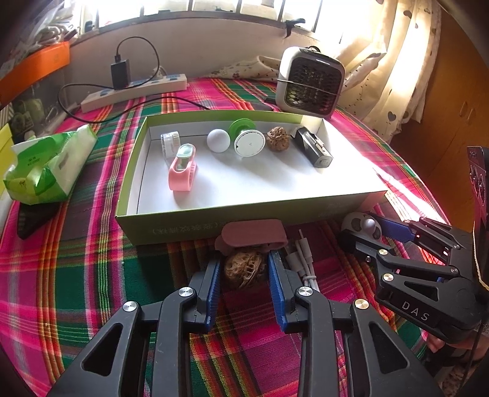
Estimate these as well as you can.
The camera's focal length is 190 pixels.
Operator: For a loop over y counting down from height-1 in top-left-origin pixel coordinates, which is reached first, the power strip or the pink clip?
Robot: the pink clip
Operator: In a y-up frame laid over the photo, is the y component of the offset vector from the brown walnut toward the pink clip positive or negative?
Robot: positive
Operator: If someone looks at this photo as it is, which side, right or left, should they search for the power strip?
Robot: left
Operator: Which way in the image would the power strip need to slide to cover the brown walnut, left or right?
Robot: right
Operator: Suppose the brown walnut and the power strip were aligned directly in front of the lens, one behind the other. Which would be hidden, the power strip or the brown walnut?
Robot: the power strip
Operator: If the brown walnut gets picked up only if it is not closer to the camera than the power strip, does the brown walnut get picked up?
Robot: no
